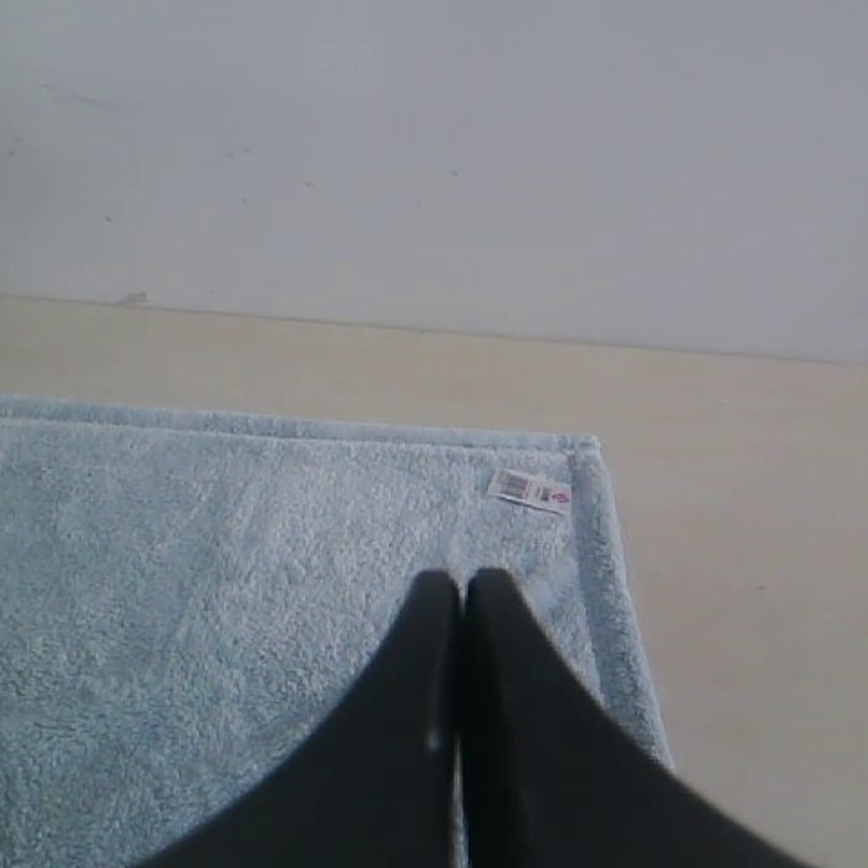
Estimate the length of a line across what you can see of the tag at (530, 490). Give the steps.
Real size ≈ 4.7 cm
Edges: (492, 481), (571, 501)
Apparent size = √((571 - 492)² + (501 - 481)²) = 81 px
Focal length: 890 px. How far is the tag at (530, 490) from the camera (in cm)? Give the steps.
Distance = focal length · real size / apparent size = 890 · 4.7 / 81 = 51.6 cm
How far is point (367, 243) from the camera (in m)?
0.659
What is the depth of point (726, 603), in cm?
44.4
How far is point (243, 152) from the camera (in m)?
0.617
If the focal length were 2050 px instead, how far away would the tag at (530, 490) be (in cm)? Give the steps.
Distance = focal length · real size / apparent size = 2050 · 4.7 / 81 = 119.0 cm
